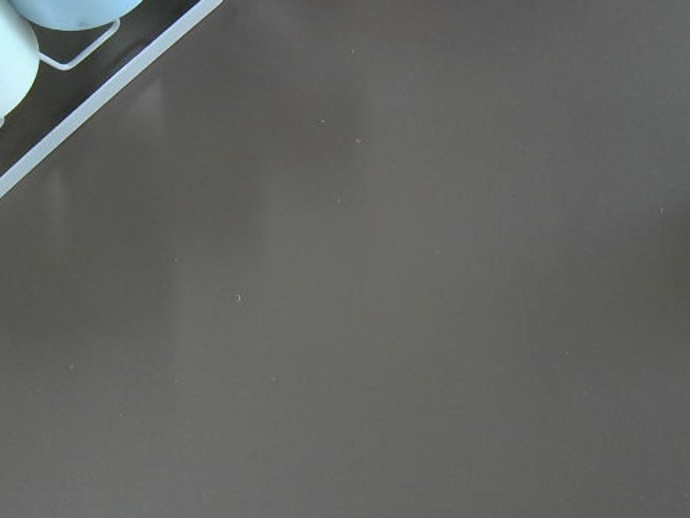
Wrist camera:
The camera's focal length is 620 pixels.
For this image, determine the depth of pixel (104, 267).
13.8 in
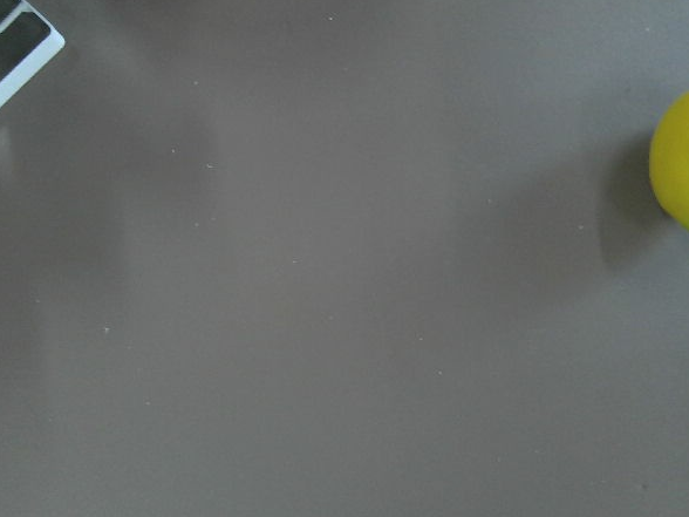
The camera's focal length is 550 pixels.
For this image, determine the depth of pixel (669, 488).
12.6 in
